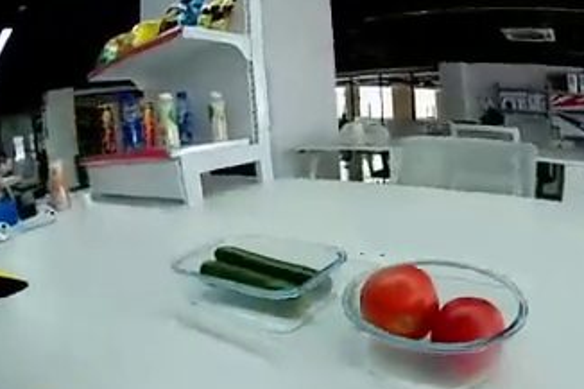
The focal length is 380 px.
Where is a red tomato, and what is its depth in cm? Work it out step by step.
Position in the image: (400, 294)
Edges: (360, 302), (438, 302)
Apparent size = 438 − 360 = 78 px
True size ≈ 7.2 cm
Distance = focal length × true size ÷ apparent size = 380 × 7.2 ÷ 78 = 35.1 cm
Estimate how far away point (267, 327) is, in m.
0.420
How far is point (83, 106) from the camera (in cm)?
613.0
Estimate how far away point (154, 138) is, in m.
1.226
